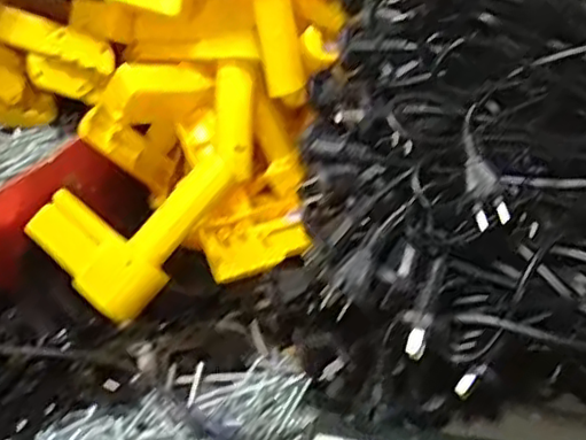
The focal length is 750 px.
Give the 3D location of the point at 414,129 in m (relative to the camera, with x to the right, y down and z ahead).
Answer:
(0.082, -0.061, 0.503)

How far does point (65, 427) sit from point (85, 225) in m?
0.170

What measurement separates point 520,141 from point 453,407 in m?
0.184

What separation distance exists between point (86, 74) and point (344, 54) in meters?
0.224

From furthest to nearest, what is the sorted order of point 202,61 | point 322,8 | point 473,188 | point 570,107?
point 202,61, point 322,8, point 570,107, point 473,188

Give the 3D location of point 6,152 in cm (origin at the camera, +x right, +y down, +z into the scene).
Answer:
(-24.1, -5.7, 63.1)

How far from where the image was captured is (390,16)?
0.520 m

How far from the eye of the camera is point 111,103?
1.954 feet

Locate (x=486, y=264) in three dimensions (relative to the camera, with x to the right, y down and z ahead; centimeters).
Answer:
(12.3, 2.8, 47.5)

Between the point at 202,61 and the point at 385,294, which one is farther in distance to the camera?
the point at 202,61

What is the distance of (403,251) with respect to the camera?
0.463m

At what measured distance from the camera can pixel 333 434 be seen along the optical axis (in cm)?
45.1

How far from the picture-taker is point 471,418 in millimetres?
510

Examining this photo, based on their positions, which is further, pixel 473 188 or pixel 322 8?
pixel 322 8

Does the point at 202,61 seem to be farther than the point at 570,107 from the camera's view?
Yes

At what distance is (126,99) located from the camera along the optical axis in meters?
0.582

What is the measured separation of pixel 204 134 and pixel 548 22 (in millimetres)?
287

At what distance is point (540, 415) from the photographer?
507mm

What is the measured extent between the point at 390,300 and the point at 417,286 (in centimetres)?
2.0

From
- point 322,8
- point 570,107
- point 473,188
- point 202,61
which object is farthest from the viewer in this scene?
point 202,61

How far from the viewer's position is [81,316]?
572 millimetres

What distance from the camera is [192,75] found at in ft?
1.964

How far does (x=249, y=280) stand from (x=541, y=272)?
0.230m
